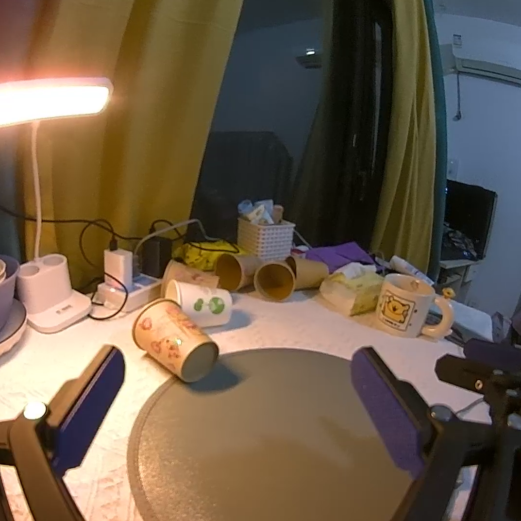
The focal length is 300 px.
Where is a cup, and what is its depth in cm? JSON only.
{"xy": [163, 331], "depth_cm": 30.4}
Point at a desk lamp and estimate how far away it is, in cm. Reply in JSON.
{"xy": [52, 304], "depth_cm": 38.2}
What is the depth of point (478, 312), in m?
0.533
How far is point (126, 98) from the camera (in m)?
0.396
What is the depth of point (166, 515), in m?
0.154
